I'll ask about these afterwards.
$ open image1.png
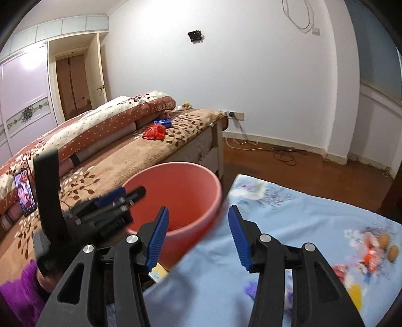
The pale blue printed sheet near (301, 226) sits 223 mm from the camera.
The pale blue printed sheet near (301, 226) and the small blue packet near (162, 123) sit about 642 mm from each other.
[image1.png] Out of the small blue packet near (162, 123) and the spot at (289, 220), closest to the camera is the spot at (289, 220).
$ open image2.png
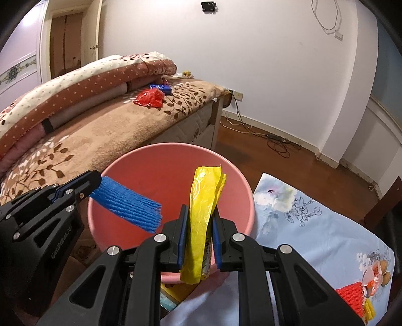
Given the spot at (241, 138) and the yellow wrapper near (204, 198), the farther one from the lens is the spot at (241, 138).
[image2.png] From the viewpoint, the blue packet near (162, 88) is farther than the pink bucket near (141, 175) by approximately 221 mm.
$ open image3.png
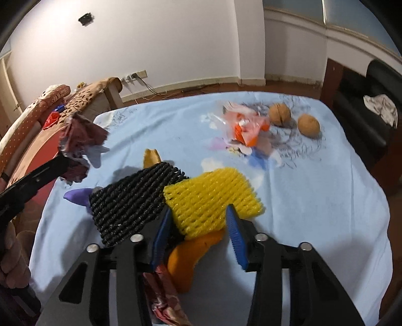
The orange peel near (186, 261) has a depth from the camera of 100 mm.
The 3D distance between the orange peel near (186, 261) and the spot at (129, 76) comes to 1808 mm.
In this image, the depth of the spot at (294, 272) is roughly 55 mm.
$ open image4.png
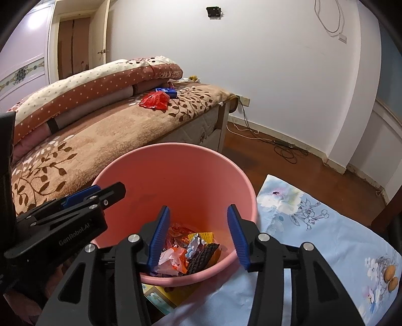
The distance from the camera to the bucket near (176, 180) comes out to 293 mm.
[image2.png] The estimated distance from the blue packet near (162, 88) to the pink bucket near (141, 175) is 378 mm.
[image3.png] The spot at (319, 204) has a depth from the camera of 125 mm.
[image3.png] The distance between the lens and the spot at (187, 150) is 201 mm.
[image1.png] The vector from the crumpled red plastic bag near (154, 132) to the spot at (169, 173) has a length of 270 mm.
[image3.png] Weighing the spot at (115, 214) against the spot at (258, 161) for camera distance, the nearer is the spot at (115, 214).
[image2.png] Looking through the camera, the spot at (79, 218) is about 77 mm away.
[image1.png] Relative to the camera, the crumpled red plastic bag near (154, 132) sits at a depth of 582 mm.
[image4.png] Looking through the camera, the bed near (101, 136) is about 309 mm away.
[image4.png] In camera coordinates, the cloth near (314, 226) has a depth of 185 mm.
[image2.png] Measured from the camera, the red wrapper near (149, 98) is 425 mm away.
